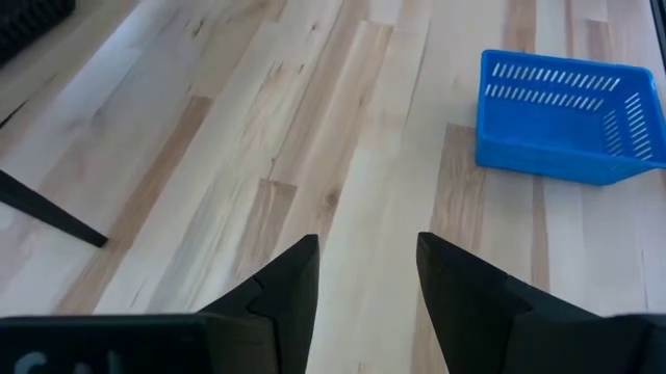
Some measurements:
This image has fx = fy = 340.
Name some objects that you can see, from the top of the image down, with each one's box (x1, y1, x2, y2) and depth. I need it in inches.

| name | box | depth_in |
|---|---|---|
| blue plastic basket | [476, 50, 666, 185] | 14.3 |
| black metal leg | [0, 170, 108, 247] | 9.0 |

